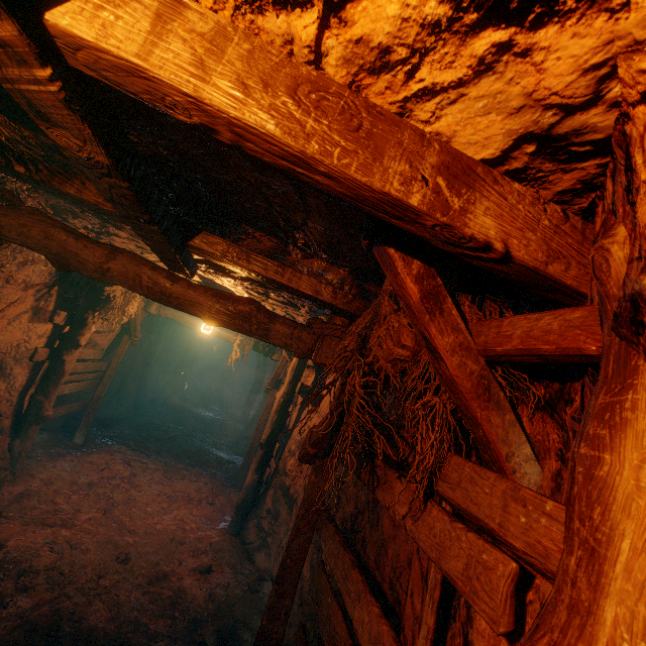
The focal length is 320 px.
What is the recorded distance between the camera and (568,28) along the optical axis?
78 cm

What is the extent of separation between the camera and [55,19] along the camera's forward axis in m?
0.86

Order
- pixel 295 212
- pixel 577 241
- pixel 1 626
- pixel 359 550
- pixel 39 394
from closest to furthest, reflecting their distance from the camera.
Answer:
pixel 577 241
pixel 295 212
pixel 359 550
pixel 1 626
pixel 39 394

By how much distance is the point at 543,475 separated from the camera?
162 centimetres

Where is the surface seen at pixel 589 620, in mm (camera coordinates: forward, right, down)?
(755, 624, 695)

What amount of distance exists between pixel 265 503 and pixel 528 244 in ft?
21.8

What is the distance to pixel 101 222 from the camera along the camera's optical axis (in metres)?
4.48

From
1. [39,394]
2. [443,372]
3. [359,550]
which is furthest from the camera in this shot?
[39,394]

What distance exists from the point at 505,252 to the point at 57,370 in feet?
23.9

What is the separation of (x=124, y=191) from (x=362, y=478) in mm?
2520

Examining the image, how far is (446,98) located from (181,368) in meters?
18.1

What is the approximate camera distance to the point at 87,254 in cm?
303

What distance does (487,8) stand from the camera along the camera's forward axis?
801mm

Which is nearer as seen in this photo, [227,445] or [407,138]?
[407,138]

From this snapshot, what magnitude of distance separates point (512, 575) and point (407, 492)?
786 millimetres

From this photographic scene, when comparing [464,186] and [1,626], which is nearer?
[464,186]

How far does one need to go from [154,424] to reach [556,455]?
12511 millimetres

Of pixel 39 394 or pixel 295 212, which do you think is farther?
pixel 39 394

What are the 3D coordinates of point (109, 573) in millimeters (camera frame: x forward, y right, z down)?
(4406, -2912, 3422)

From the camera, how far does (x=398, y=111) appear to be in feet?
3.87

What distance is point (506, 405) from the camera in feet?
5.28

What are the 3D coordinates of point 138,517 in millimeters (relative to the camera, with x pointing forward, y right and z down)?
(6012, -3429, 3616)

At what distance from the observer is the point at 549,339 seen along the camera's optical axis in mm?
1229
